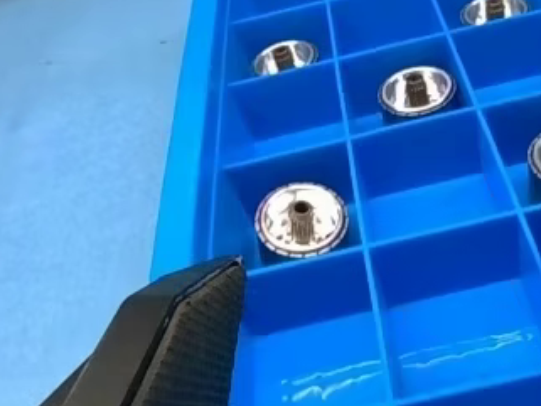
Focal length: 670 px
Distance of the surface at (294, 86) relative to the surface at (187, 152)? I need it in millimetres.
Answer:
About 67 millimeters apart.
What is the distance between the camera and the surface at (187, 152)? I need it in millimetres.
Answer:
Around 249 millimeters.
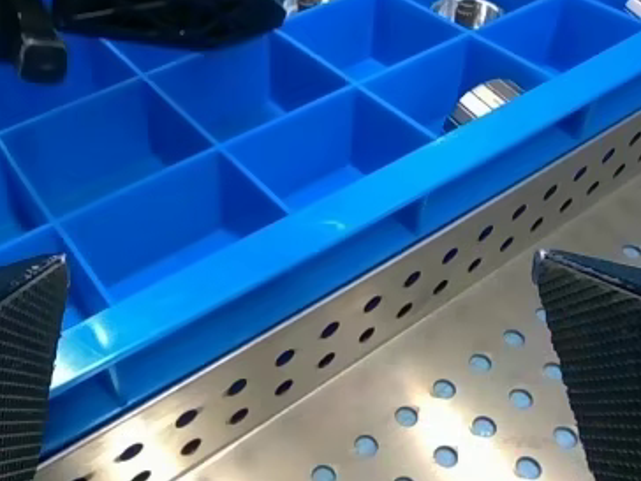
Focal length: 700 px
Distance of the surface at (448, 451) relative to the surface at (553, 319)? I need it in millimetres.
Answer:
About 109 millimeters apart.
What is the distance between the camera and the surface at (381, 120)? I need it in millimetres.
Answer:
Around 250 millimeters.
